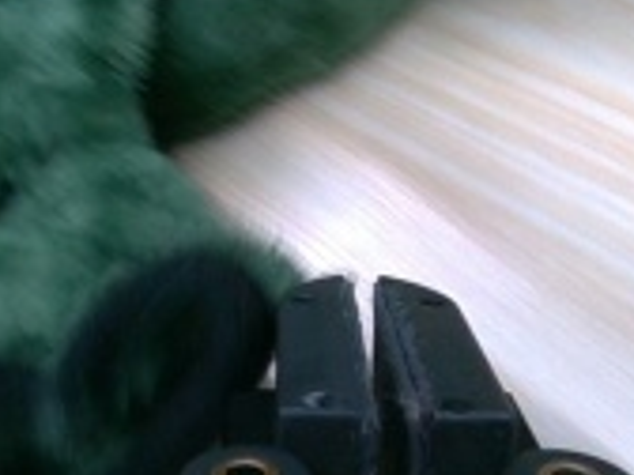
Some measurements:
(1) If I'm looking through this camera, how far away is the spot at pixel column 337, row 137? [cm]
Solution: About 17 centimeters
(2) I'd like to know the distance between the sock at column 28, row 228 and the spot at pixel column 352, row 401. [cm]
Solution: About 7 centimeters
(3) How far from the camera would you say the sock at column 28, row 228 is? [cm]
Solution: About 12 centimeters
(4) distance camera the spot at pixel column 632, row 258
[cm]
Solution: About 15 centimeters
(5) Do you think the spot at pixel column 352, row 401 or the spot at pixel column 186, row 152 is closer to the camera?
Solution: The spot at pixel column 352, row 401
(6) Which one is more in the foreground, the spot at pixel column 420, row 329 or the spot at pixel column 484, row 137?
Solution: The spot at pixel column 420, row 329
